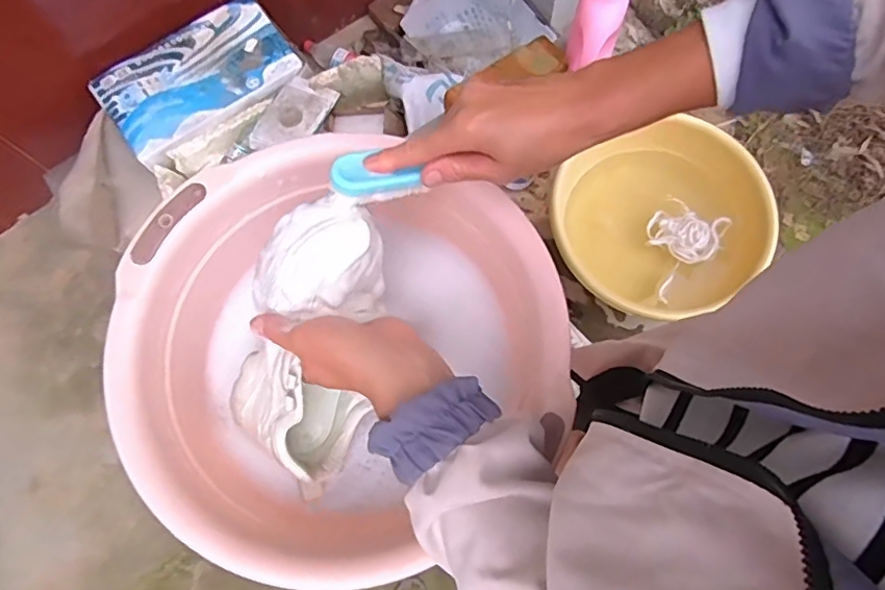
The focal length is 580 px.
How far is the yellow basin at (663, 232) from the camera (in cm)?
102.3
